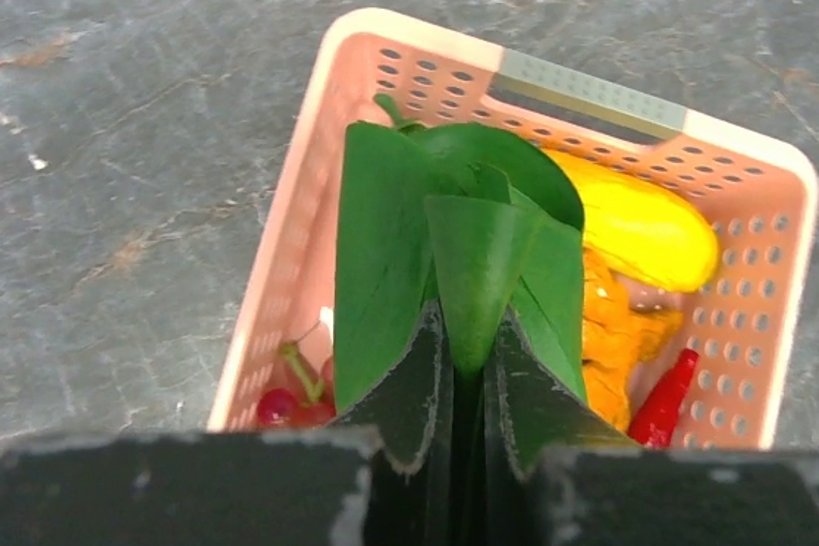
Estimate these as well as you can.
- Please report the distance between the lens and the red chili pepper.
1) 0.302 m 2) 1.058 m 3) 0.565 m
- 1)
